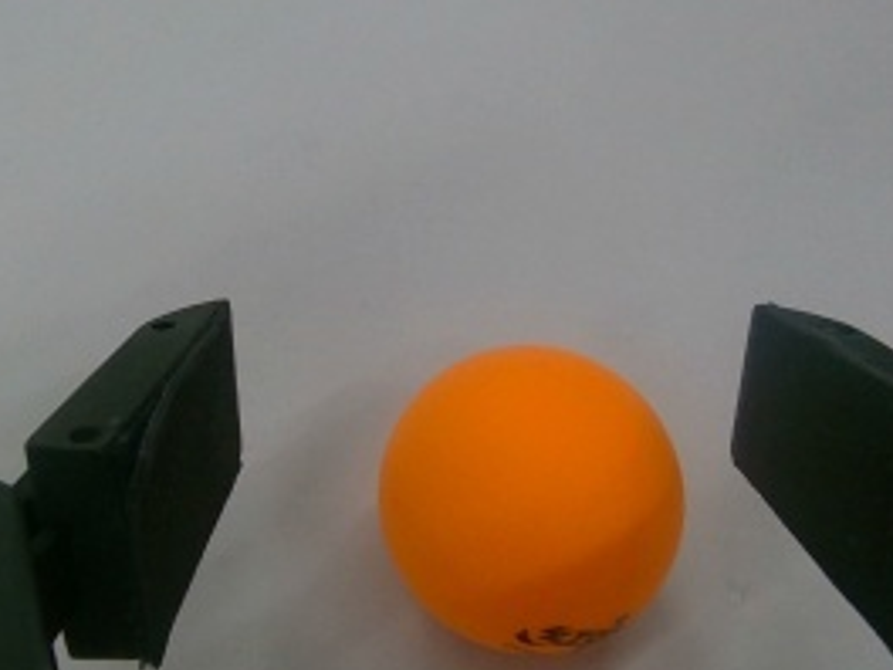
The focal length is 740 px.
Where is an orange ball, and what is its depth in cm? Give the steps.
Location: (529, 499)
Endpoints: (531, 346), (531, 651)
Span in pixels = 651 - 346 = 305 px
Physical span ≈ 3.7 cm
Depth = focal length · physical span / span in pixels = 740 · 3.7 / 305 = 9.0 cm
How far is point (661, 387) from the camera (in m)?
0.133
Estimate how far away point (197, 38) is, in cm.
18.1
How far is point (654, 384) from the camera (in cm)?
13.3
